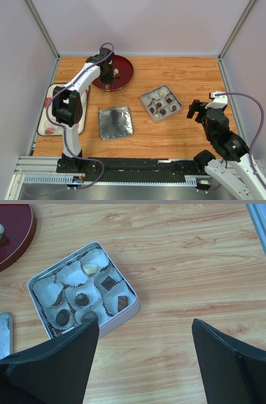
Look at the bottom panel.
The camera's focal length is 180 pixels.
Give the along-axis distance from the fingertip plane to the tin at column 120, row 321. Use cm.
12.3
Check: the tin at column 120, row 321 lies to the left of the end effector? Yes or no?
yes
